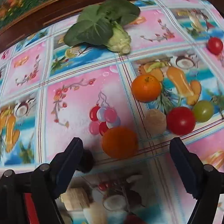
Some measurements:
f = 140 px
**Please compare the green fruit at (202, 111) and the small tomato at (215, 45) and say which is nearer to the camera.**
green fruit

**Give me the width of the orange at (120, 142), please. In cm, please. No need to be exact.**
3

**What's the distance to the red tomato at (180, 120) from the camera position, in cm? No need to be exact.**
13

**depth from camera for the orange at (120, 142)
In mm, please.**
116

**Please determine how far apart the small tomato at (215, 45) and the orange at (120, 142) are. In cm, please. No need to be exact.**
22

